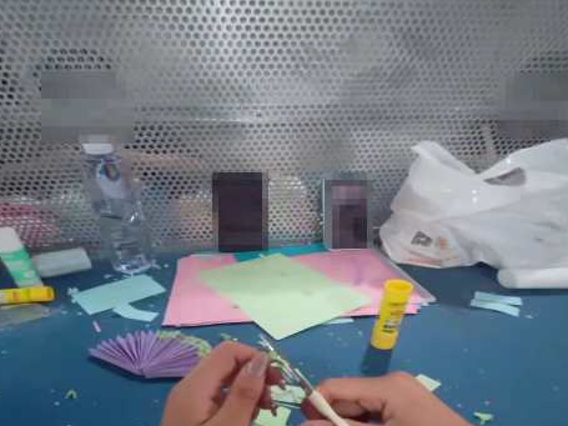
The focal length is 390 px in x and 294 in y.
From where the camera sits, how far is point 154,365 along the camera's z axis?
13.07 inches

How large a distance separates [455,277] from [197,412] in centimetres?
47.6

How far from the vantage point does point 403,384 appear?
0.669ft

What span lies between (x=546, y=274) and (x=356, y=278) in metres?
0.244

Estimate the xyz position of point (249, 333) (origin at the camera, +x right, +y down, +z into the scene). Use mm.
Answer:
(-37, 172, 401)

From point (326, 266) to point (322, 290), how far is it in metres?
0.085

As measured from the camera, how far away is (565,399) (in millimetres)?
312

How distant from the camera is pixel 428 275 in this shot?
56.6 centimetres

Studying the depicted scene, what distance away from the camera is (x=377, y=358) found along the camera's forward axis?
1.209 ft

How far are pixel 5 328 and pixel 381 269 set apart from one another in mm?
495

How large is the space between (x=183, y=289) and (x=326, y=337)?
0.214m

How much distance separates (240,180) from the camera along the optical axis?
0.637 meters

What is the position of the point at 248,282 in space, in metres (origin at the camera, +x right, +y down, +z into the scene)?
(-0.048, 0.125, 0.522)

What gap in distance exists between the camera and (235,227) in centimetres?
65.3

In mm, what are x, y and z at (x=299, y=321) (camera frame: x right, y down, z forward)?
(18, 163, 429)

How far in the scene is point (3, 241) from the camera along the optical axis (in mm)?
473

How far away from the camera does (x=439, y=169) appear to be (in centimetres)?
52.4
